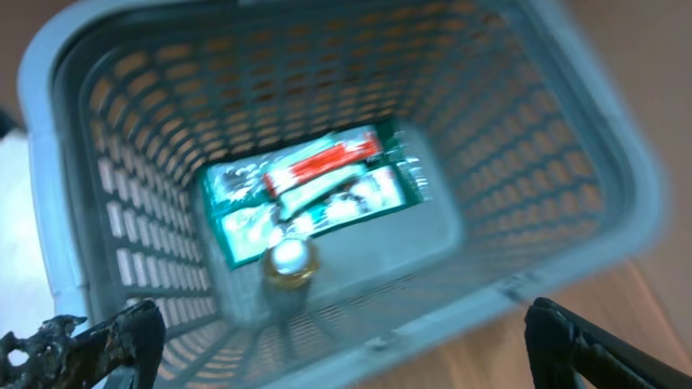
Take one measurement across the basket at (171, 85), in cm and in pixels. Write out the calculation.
Physical span ≈ 44.2 cm
Edge pixels: (34, 193), (661, 193)
Span in pixels = 661 − 34 = 627 px
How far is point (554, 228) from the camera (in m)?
0.346
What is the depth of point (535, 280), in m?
0.241
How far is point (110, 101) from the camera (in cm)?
27.6
